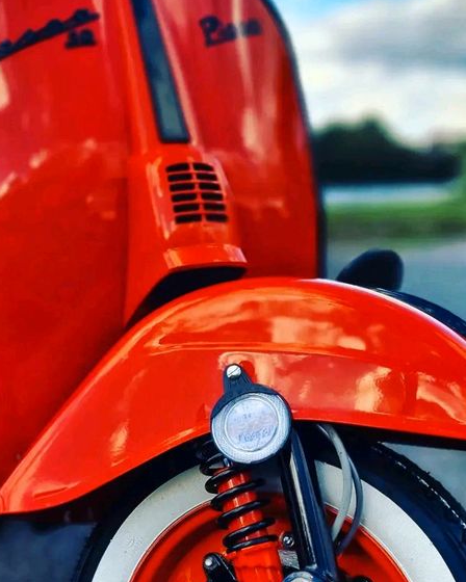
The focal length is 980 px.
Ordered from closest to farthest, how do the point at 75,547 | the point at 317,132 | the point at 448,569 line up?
the point at 448,569 → the point at 75,547 → the point at 317,132

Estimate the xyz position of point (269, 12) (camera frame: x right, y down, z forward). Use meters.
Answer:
(0.07, -0.50, 1.77)

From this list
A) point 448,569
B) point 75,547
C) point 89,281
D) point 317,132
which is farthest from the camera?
point 317,132

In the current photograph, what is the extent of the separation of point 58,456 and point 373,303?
466 millimetres

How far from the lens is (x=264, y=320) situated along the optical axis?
4.14 feet

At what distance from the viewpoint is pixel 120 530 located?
1280 millimetres

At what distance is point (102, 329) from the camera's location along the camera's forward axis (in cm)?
153

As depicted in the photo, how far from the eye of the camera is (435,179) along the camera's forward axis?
850 cm

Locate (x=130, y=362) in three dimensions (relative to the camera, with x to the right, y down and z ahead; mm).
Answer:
(-138, 96, 1313)

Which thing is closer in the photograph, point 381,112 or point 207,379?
point 207,379

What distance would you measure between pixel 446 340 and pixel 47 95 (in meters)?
0.76

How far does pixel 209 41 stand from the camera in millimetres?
1677

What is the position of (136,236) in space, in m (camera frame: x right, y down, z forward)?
(-0.15, -0.08, 1.52)

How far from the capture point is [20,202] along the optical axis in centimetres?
151

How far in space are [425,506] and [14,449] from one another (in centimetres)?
68

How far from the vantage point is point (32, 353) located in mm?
1522

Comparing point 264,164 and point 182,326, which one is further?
point 264,164

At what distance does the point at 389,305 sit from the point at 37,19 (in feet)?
2.48

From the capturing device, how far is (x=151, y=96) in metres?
1.57

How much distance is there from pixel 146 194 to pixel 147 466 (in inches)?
17.1

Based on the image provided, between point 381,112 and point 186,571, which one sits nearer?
point 186,571

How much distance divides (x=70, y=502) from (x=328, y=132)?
23.0 feet

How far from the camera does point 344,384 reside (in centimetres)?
119
